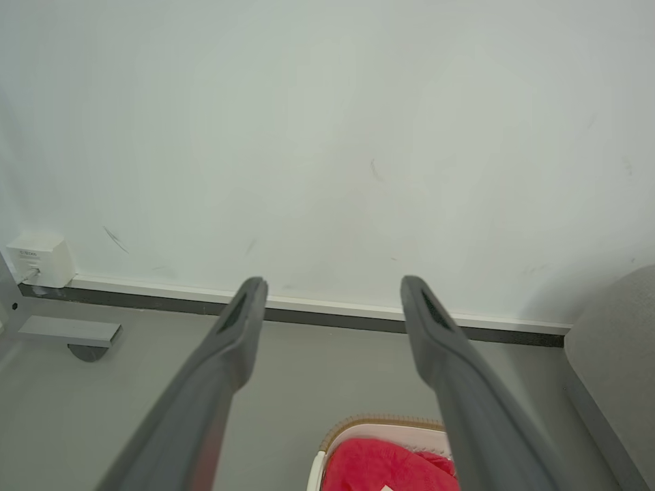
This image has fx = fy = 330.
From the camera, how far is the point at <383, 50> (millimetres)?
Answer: 476
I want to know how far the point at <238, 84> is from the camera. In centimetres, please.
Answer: 50.2
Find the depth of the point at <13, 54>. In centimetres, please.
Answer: 47.9
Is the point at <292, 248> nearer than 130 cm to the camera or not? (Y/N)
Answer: Y.
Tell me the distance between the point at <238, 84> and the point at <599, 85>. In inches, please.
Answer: 21.2
